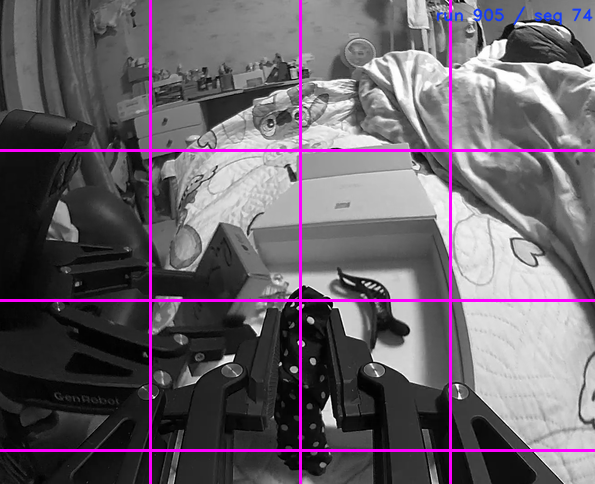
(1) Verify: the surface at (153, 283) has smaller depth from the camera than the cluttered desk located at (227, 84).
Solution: yes
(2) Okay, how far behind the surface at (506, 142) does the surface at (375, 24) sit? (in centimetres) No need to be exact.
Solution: In this image, the surface at (375, 24) is behind the surface at (506, 142) by roughly 120 centimetres.
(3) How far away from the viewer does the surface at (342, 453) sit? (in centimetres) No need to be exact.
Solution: The depth of the surface at (342, 453) is 16 centimetres.
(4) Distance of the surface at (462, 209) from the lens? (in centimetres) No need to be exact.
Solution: The camera is separated from the surface at (462, 209) by 37 centimetres.
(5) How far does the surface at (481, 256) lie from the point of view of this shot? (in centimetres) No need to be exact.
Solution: From the viewpoint of this photo, the surface at (481, 256) is 28 centimetres away.
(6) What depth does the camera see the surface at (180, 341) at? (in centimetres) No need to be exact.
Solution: The estimated depth of the surface at (180, 341) from the camera is 11 centimetres.
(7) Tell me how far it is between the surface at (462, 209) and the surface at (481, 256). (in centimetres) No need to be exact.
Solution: The distance from the surface at (462, 209) to the surface at (481, 256) is 12 centimetres.
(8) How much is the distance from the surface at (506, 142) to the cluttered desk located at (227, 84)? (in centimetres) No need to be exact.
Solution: The actual distance between the surface at (506, 142) and the cluttered desk located at (227, 84) is close to 166 centimetres.
